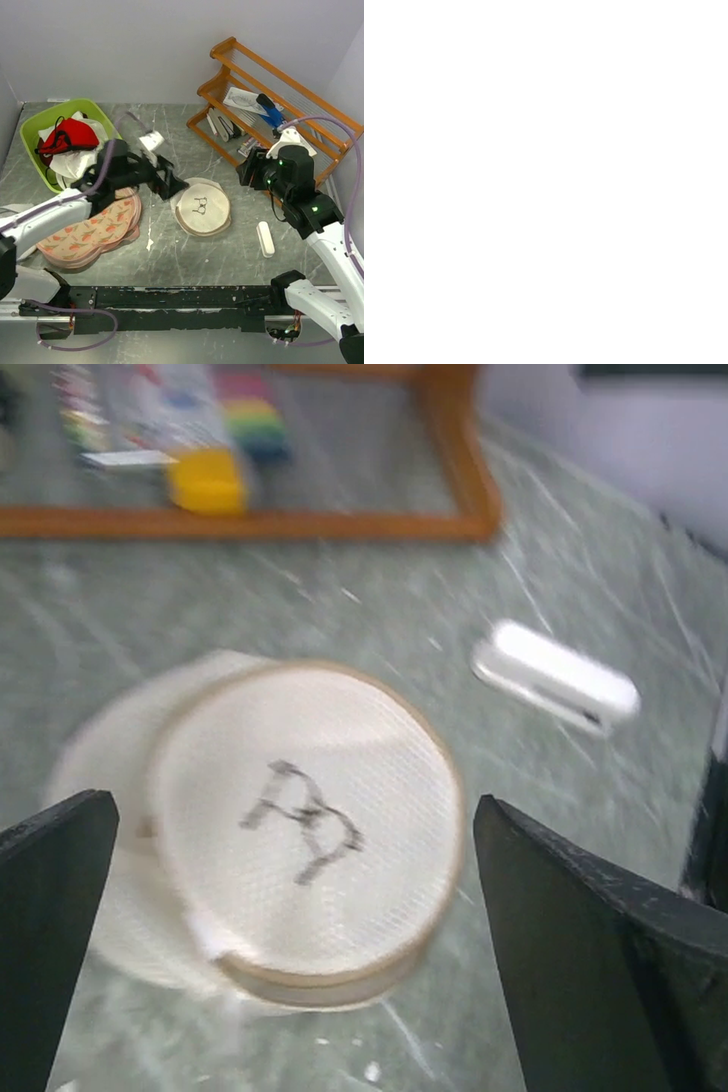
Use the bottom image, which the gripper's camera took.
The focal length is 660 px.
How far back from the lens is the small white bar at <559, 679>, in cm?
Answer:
I'd estimate 41.7 cm.
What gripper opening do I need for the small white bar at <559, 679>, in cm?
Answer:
That'd be about 4.4 cm.
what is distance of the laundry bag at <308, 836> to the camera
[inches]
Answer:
Roughly 12.2 in.
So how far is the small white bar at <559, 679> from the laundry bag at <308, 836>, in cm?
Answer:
20.8 cm or so.
